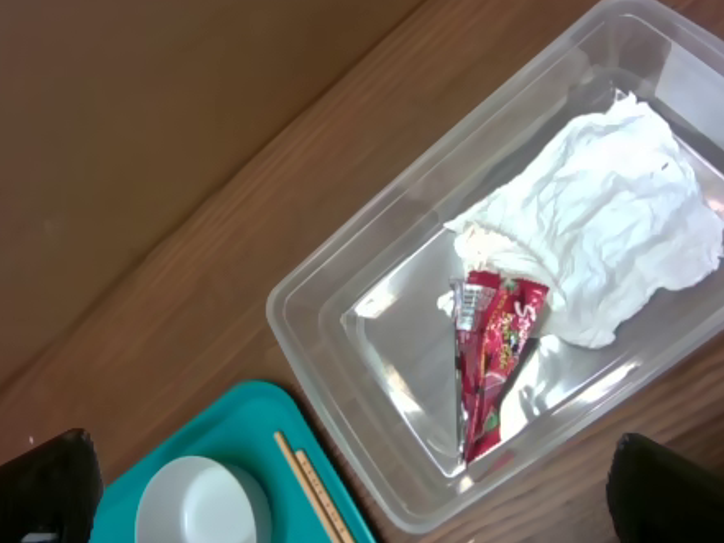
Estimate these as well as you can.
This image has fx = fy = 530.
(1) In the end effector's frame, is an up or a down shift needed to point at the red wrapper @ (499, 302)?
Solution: Down.
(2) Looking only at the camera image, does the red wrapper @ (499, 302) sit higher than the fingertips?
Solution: Yes.
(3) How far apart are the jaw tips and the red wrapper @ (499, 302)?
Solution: Roughly 28.9 centimetres.
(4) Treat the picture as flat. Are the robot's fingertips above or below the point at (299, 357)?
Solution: Below.
